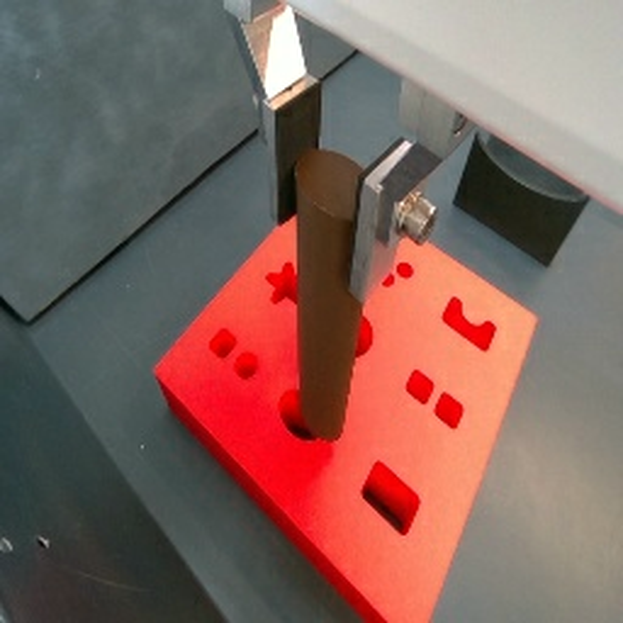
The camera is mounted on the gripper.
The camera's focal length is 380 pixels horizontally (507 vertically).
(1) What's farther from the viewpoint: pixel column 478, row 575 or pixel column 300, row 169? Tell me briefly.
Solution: That's pixel column 478, row 575.
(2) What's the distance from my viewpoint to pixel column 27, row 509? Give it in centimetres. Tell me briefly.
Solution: Roughly 18.9 cm from the viewpoint.
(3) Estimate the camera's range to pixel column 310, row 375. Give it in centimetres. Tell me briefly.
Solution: Roughly 20.2 cm.
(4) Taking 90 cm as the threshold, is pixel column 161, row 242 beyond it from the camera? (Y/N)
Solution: N
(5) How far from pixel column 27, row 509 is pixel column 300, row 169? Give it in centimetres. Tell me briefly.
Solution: Estimated: 18.5 cm.
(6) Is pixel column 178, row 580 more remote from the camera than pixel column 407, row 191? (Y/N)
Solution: Y
